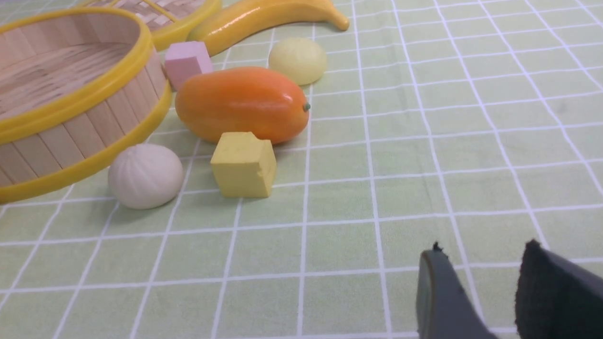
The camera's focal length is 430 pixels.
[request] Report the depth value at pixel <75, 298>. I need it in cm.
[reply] 27.6
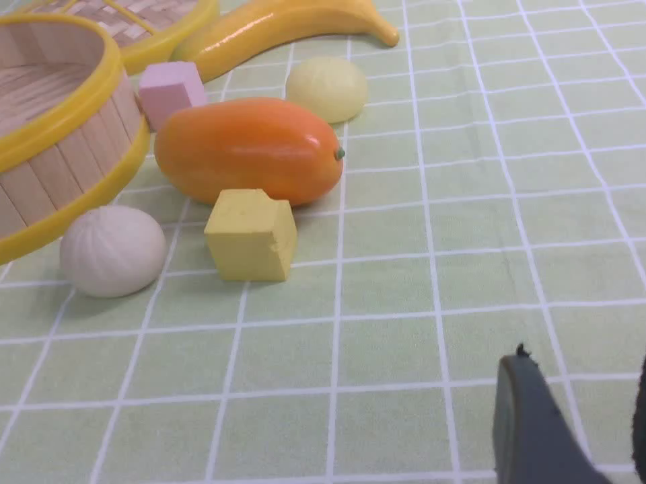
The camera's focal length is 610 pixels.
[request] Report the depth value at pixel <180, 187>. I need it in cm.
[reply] 36.0
